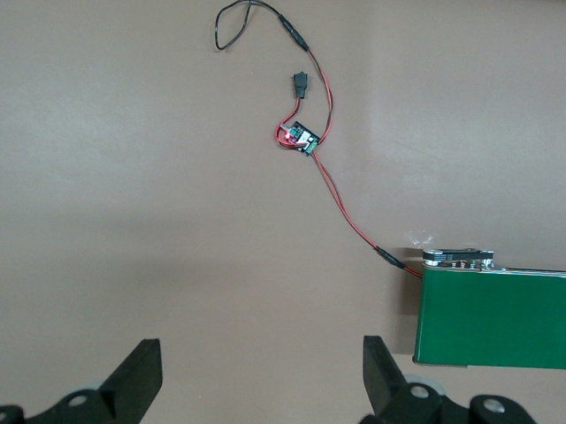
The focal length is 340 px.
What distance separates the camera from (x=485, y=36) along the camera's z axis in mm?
540

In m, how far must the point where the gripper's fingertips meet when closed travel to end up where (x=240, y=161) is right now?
0.42

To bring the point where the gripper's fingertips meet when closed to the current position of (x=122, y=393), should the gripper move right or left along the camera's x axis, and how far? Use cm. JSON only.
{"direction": "left", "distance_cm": 4.5}

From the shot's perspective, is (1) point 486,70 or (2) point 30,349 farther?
(2) point 30,349

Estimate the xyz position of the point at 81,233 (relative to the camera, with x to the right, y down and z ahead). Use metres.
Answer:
(-0.340, 0.030, 0.566)

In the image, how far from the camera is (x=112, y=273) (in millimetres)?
575

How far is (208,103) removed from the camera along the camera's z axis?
546mm

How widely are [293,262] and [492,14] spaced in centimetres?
50.8

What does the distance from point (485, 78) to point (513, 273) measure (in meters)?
0.31

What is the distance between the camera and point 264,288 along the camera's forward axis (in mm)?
582

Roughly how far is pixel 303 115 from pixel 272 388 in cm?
47.3

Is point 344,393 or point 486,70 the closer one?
point 486,70

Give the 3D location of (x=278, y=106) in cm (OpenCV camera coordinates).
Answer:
(-1.2, -17.5, 54.8)

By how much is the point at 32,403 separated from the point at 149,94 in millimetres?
574

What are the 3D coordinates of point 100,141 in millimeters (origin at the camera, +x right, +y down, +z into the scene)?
(-300, -120, 550)

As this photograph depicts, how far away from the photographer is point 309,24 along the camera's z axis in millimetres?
534

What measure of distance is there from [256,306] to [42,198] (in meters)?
0.40

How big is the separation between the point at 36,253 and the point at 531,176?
0.84 meters

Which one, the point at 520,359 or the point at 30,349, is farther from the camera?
the point at 30,349

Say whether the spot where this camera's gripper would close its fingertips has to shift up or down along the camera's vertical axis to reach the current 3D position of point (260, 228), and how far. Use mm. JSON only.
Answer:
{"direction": "up", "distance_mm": 42}

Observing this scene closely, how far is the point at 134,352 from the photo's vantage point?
135mm

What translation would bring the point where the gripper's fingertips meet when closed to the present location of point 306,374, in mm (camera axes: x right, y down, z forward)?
(47, 218, 436)

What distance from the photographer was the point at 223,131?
1.808ft

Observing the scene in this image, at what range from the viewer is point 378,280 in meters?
0.58

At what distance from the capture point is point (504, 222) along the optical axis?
1.885ft
